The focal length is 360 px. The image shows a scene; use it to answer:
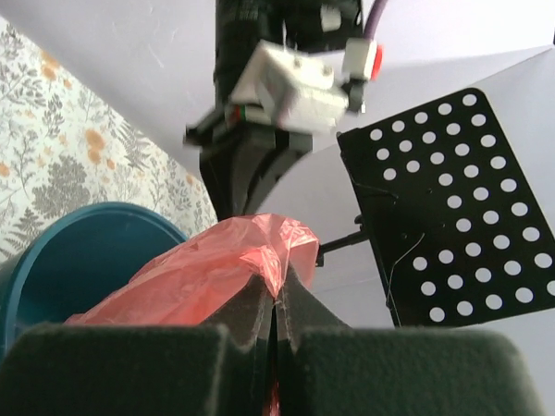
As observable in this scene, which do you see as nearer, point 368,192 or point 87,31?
point 368,192

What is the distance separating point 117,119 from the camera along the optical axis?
81.8 cm

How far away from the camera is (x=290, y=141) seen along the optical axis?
0.26m

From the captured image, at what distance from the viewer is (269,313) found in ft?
0.29

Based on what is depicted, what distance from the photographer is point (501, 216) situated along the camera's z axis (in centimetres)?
58.1

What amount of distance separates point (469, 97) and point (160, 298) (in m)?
0.68

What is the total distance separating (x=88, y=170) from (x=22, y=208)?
6.38 inches

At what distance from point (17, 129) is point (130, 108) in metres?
0.32

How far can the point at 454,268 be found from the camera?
0.59 m

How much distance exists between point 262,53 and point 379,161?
1.647 ft

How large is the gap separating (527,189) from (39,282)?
28.26 inches

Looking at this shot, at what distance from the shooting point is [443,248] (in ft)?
1.97

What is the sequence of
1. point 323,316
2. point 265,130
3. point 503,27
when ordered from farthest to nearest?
point 503,27, point 265,130, point 323,316

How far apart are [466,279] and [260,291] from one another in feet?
1.88

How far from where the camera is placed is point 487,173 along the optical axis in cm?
60.6

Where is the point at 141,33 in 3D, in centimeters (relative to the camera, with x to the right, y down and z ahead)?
(-27.7, -35.3, 74.0)

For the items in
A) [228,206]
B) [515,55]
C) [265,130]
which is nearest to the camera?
[265,130]

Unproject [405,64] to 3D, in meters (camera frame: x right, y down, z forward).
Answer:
(0.305, -0.342, 0.867)

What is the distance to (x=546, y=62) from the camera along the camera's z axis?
869 millimetres

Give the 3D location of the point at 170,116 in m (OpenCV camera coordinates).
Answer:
(-0.268, -0.229, 0.917)

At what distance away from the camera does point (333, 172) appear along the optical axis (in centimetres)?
103.4

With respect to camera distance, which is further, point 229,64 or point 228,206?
point 228,206

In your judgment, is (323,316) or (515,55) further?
(515,55)
